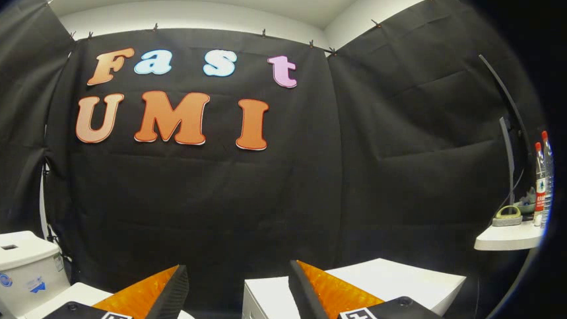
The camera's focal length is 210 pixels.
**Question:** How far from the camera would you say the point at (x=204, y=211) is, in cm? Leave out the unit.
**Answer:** 101.1

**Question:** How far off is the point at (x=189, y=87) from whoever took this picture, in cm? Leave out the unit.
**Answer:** 107.9

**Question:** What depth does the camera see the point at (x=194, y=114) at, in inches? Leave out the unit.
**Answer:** 41.9

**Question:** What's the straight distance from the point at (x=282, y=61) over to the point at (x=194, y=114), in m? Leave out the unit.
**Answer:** 0.735

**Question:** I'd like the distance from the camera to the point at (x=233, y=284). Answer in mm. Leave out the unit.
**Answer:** 992

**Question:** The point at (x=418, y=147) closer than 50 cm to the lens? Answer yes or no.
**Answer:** no

